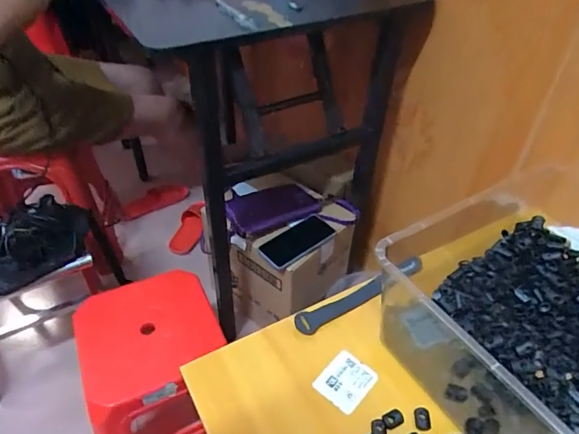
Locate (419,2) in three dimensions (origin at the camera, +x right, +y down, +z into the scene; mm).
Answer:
(208, -344, 706)

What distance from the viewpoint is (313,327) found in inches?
20.67

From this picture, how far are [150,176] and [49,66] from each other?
2.115 feet

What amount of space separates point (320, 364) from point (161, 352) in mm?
422

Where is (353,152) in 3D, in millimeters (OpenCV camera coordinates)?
(151, -151, 1030)

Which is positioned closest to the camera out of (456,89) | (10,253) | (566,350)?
(566,350)

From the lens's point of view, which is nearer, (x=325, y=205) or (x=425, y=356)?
(x=425, y=356)

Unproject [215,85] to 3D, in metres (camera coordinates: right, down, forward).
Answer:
(-0.147, -0.261, 0.854)

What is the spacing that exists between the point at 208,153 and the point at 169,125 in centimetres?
16.4

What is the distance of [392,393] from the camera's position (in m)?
0.465

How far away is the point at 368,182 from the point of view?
3.724 ft

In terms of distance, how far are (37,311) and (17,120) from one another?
524 mm

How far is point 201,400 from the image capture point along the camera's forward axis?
0.464 m

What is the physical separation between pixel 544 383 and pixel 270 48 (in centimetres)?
57.4

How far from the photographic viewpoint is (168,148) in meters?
1.418

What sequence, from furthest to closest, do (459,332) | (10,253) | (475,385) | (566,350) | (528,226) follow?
(10,253), (528,226), (566,350), (475,385), (459,332)

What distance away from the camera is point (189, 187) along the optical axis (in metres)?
1.564

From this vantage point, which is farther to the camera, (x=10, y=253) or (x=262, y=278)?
(x=262, y=278)

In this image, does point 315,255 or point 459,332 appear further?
point 315,255

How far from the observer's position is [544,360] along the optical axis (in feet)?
1.634

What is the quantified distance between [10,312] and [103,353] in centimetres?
55.3

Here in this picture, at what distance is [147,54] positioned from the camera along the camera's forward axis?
1.258 meters

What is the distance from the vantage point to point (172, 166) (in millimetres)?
1485
